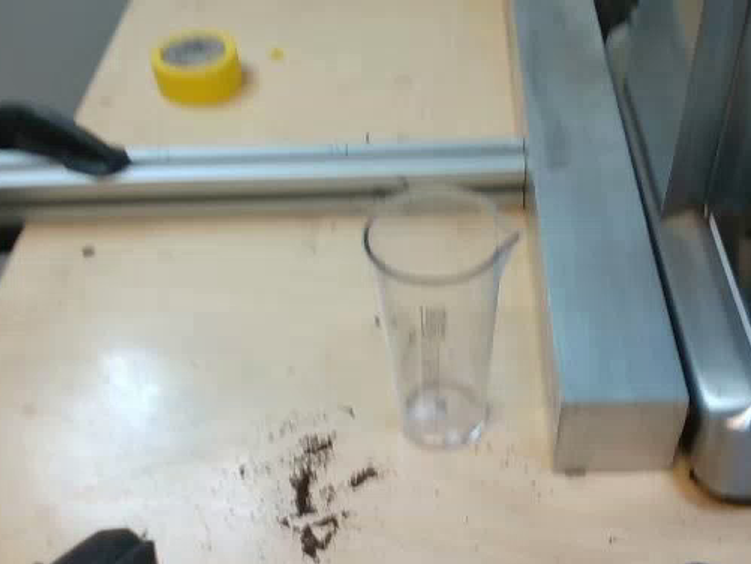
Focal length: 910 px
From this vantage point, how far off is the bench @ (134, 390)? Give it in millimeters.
around 434 mm
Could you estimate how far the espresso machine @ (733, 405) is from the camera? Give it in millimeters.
around 354 mm
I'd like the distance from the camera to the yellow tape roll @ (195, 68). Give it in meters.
around 0.575 m
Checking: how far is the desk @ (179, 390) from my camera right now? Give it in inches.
around 17.1 in
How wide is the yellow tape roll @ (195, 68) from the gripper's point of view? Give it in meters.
around 0.056 m
